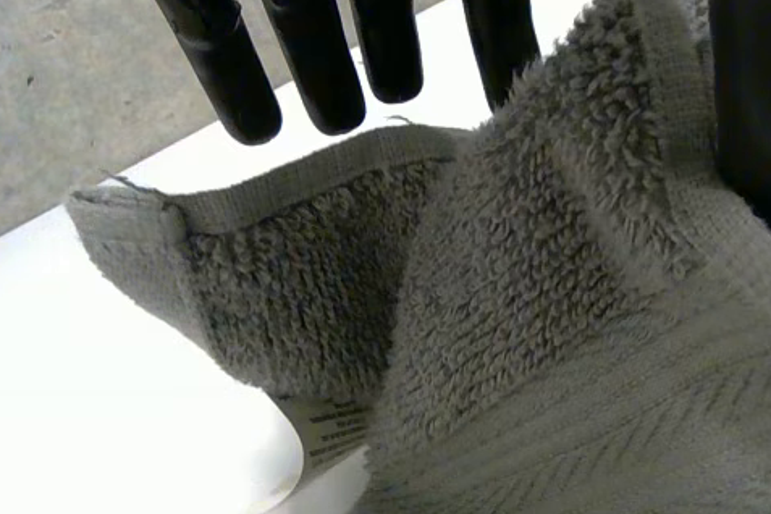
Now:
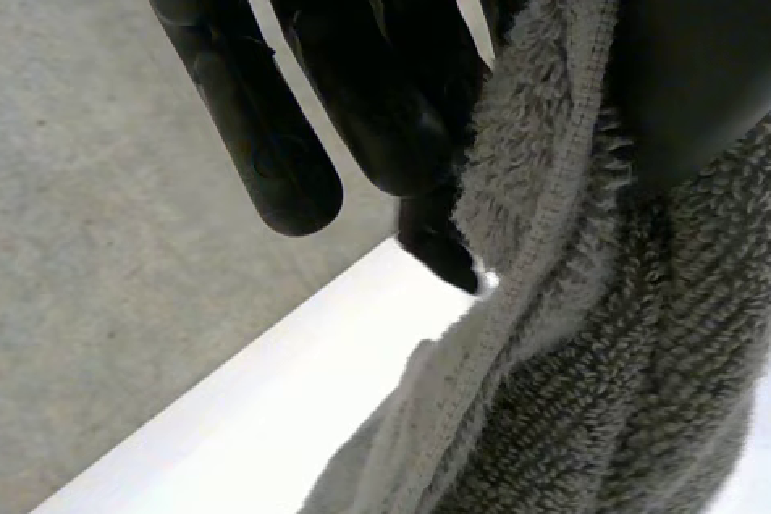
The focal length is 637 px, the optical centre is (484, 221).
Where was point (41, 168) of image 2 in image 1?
out of view
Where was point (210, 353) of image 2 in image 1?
[161, 126]
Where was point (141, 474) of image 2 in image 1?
[48, 254]
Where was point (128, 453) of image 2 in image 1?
[44, 228]
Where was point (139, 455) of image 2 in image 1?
[54, 231]
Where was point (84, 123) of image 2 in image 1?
out of view
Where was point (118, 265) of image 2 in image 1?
out of view
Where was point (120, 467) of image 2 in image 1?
[29, 243]
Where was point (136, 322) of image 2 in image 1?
[63, 69]
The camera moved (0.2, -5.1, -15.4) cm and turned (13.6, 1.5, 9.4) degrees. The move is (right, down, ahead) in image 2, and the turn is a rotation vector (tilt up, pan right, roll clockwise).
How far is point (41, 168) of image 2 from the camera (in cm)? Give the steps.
Same point in image 1: out of view, so can't triangulate
Estimated depth ≈ 63.8 cm
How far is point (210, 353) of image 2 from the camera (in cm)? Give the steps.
Same point in image 1: (161, 126)
Lens distortion: small
With the camera's turn undone = (161, 126) rotated by (-13.6, -1.5, -9.4) degrees = (140, 334)
Parallax in x = 140 − 210 = -70 px
Pixels from centre = 140 − 484 = -344 px
Depth = (focal length × move right − pixels from centre × move ahead) / parallax = (637 × 0.2 − (-344) × (-15.4)) / (-70) = (127.4 − 5297.6) / (-70) = -5170.2 / (-70) = 73.9 cm
